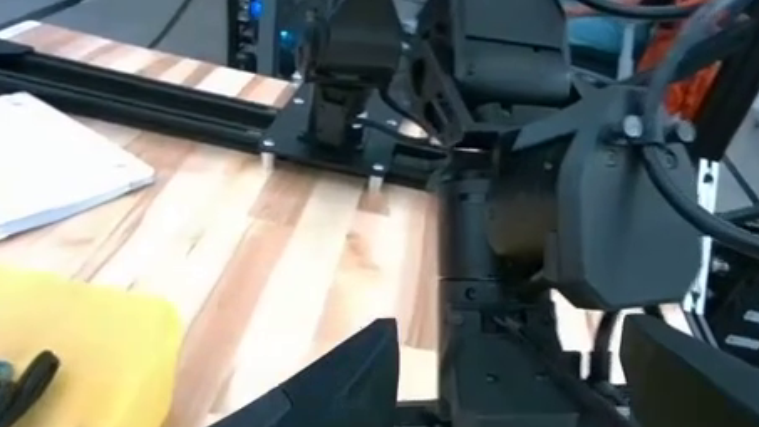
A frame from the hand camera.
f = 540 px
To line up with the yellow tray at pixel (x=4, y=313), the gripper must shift left.
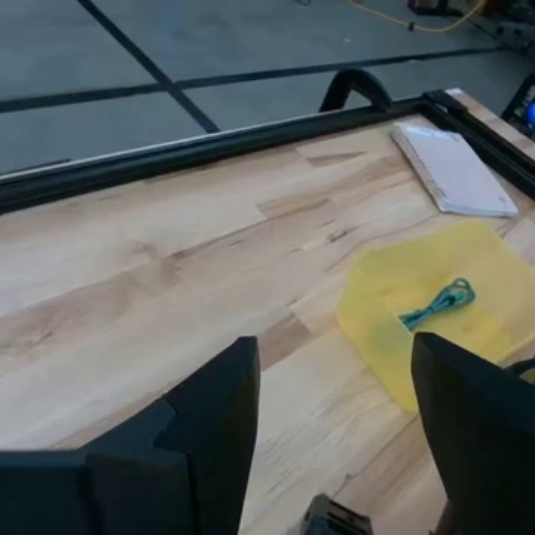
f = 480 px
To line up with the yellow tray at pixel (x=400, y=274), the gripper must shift right.
